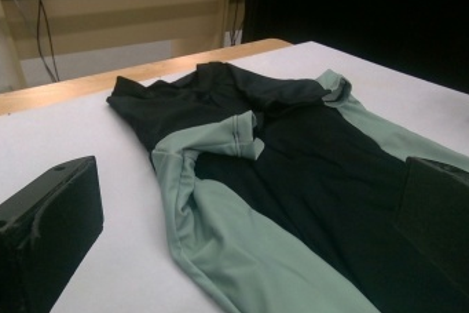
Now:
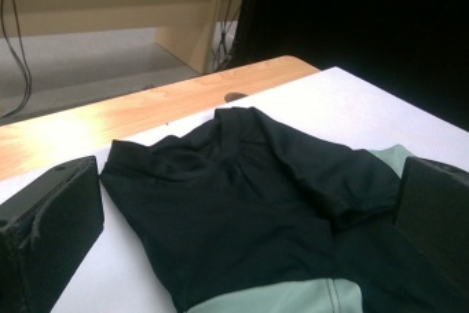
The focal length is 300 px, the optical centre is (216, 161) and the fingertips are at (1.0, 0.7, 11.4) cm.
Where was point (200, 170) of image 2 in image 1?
[178, 95]
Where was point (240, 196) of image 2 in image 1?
[203, 105]
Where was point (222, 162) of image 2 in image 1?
[196, 92]
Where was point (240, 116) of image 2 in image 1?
[214, 67]
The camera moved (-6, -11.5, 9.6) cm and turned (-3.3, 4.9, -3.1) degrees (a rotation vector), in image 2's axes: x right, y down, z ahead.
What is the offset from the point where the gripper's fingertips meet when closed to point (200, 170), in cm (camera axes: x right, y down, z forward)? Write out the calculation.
Same point in image 1: (178, 95)
Lens distortion: small
Without the rotation = (178, 95) rotated by (3.3, -4.9, 3.1) degrees = (155, 73)
Disparity in y = 73 - 170 = -97 px
Pixels from centre = 73 - 161 = -88 px
Depth = (focal length * move down - pixels from centre * move ahead) / disparity = (300 * (-11.5) - (-88) * 9.6) / (-97) = (-3450 - (-844.8)) / (-97) = -2605.2 / (-97) = 26.9 cm
Right of the camera = (x - centre x) * depth / focal length = (200 - 216) * 26.9 / 300 = -1.4 cm
Down from the camera = (y - centre y) * depth / focal length = (170 - 161) * 26.9 / 300 = 0.8 cm
From the fingertips = (right, down, depth) - fingertips = (-1.4, 0.8, 26.9) - (1.0, 0.7, 11.4) = (-2.4, 0.1, 15.5) cm
Between the fingers? no
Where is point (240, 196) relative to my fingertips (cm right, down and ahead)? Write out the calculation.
Same point in image 1: (203, 105)
Lens distortion: small
Without the rotation = (203, 105) rotated by (3.3, -4.9, 3.1) degrees = (180, 85)
Disparity in y = 85 - 196 = -111 px
Pixels from centre = 85 - 161 = -76 px
Depth = (focal length * move down - pixels from centre * move ahead) / disparity = (300 * (-11.5) - (-76) * 9.6) / (-111) = (-3450 - (-729.6)) / (-111) = -2720.4 / (-111) = 24.5 cm
Right of the camera = (x - centre x) * depth / focal length = (240 - 216) * 24.5 / 300 = 2.0 cm
Down from the camera = (y - centre y) * depth / focal length = (196 - 161) * 24.5 / 300 = 2.9 cm
From the fingertips = (right, down, depth) - fingertips = (2.0, 2.9, 24.5) - (1.0, 0.7, 11.4) = (1.0, 2.2, 13.1) cm
Between the fingers? no
